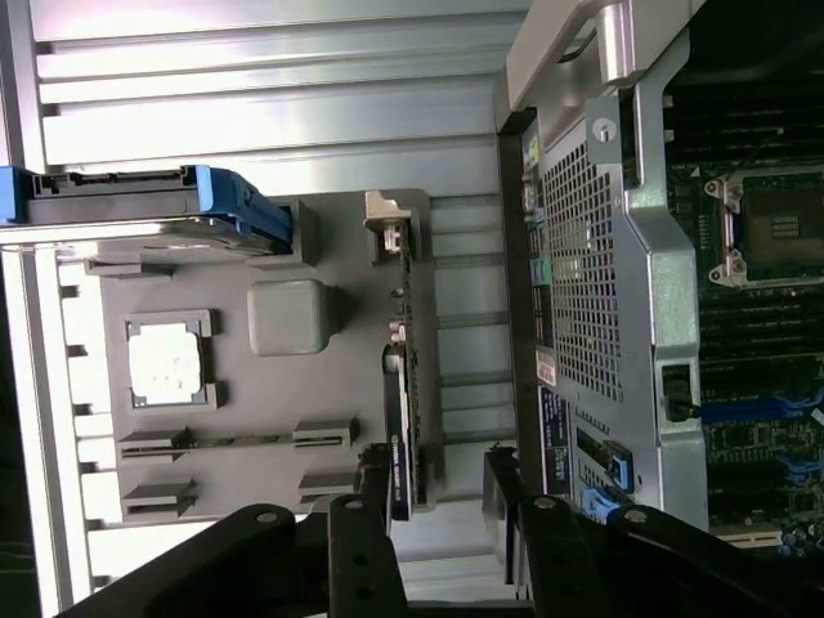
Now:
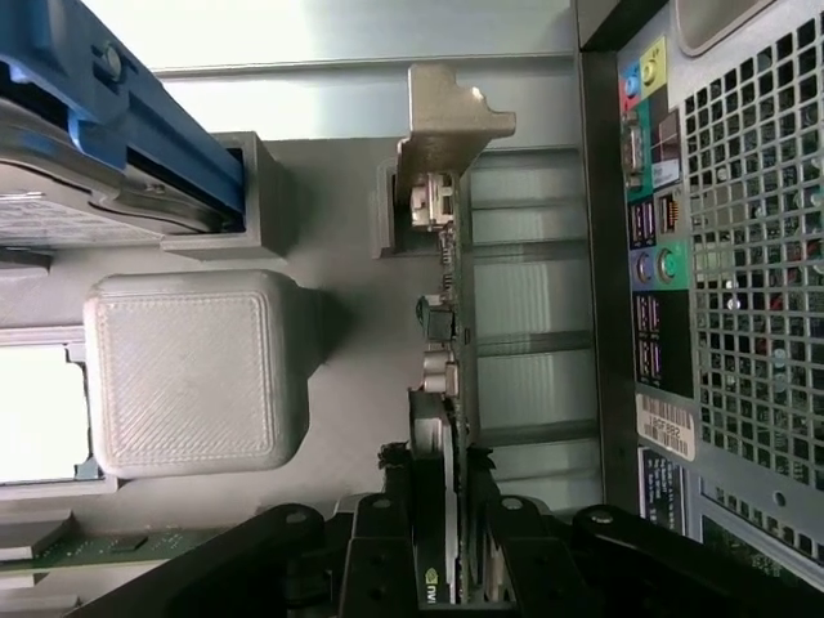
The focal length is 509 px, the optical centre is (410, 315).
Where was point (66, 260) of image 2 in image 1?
[182, 271]
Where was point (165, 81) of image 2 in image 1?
[240, 158]
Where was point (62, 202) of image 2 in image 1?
[213, 247]
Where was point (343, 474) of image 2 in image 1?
[352, 402]
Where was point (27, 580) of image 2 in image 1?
[169, 458]
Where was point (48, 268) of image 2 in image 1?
[171, 276]
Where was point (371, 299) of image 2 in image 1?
[368, 292]
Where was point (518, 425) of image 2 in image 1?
[464, 373]
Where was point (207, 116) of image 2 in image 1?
[266, 179]
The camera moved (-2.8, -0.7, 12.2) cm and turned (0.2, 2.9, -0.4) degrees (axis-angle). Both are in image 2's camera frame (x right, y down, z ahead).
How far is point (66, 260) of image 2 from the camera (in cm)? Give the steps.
Same point in image 1: (182, 271)
Lens distortion: small
Corrected for the turn = (182, 271) rotated by (-0.2, -2.9, 0.4) degrees = (151, 270)
Shift in x = 151 - 66 = 85 px
Pixels from centre = 151 - 410 = -259 px
Depth = (focal length × move right - pixels from centre × move ahead) / shift = (509 × (-2.8) - (-259) × 12.2) / 85 = (-1425.2 - (-3159.8)) / 85 = 1734.6 / 85 = 20.4 cm
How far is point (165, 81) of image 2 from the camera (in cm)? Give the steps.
Same point in image 1: (240, 158)
Lens distortion: small
Corrected for the turn = (240, 158) rotated by (-0.2, -2.9, 0.4) degrees = (212, 156)
Shift in y = 156 - 81 = 75 px
Pixels from centre = 156 - 315 = -159 px
Depth = (focal length × move down - pixels from centre × move ahead) / shift = (509 × (-0.7) - (-159) × 12.2) / 75 = (-356.3 - (-1939.8)) / 75 = 1583.5 / 75 = 21.1 cm
